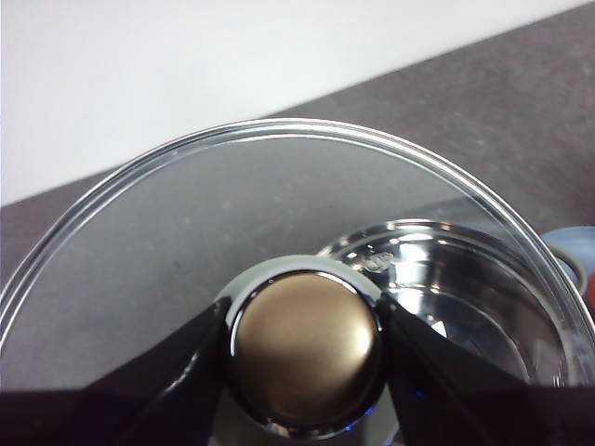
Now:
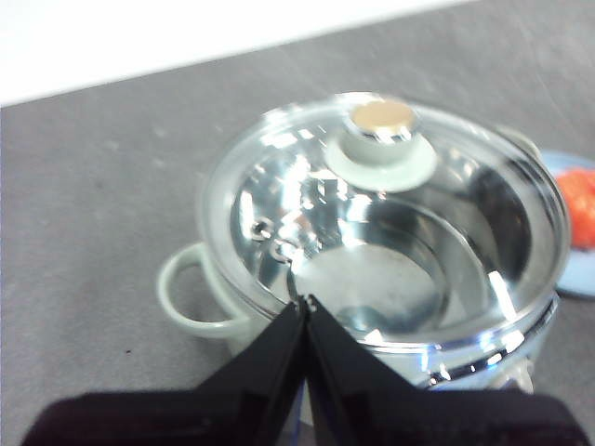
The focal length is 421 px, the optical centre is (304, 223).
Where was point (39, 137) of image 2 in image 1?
[121, 211]
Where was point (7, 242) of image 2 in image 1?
[106, 324]
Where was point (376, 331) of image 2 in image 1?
hidden
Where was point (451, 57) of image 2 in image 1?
[503, 101]
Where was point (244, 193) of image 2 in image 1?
hidden
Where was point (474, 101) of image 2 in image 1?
[528, 157]
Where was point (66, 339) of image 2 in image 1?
hidden
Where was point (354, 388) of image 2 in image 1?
on the gripper
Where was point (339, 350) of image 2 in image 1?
on the gripper
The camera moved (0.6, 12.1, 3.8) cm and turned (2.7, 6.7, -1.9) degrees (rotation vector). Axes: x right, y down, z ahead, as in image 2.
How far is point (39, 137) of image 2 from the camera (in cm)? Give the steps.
Same point in image 1: (121, 211)
Lens distortion: small
Corrected for the turn = (121, 211) rotated by (-2.7, -6.7, 1.9) degrees = (59, 223)
Shift in y = 223 − 137 = 86 px
Pixels from centre = 223 − 223 = 0 px
Depth = (focal length × move down − pixels from centre × move ahead) ÷ shift = (421 × 12.1 − 0 × 3.8) ÷ 86 = (5094.1 − 0) ÷ 86 = 5094.1 ÷ 86 = 59.2 cm
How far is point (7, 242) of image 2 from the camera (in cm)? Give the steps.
Same point in image 1: (106, 324)
Lens distortion: small
Corrected for the turn = (106, 324) rotated by (-2.7, -6.7, 1.9) degrees = (35, 345)
Shift in y = 345 − 242 = 103 px
Pixels from centre = 345 − 223 = 122 px
Depth = (focal length × move down − pixels from centre × move ahead) ÷ shift = (421 × 12.1 − 122 × 3.8) ÷ 103 = (5094.1 − 463.6) ÷ 103 = 4630.5 ÷ 103 = 45.0 cm
